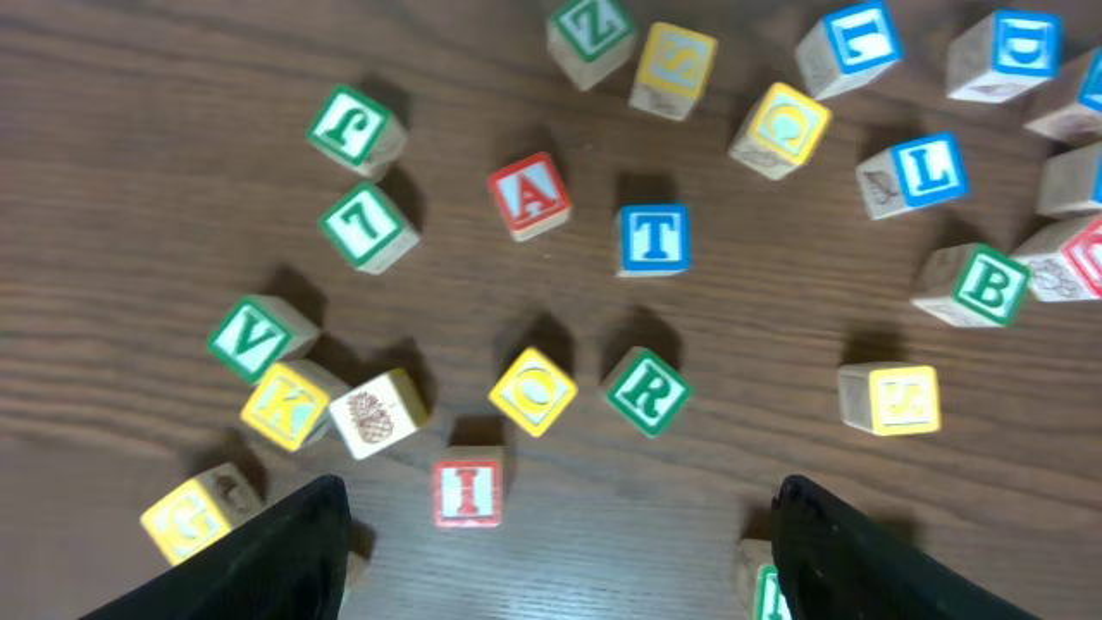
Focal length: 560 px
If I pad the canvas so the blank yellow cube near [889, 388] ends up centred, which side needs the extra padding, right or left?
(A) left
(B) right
B
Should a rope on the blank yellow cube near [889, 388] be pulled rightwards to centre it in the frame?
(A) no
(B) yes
A
